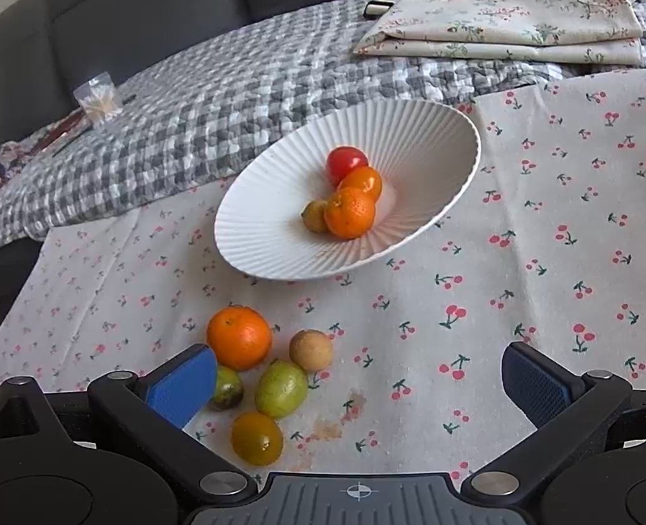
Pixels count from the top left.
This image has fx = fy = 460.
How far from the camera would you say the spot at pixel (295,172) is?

About 42.1 cm from the camera.

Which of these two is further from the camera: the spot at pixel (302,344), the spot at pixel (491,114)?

The spot at pixel (491,114) sits farther back.

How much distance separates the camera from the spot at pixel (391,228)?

31.6 cm or so.

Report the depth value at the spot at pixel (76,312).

Depth: 44.8 cm.

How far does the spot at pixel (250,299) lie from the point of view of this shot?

It's roughly 35.3 cm from the lens.

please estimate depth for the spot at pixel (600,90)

It's roughly 33.2 cm from the lens.

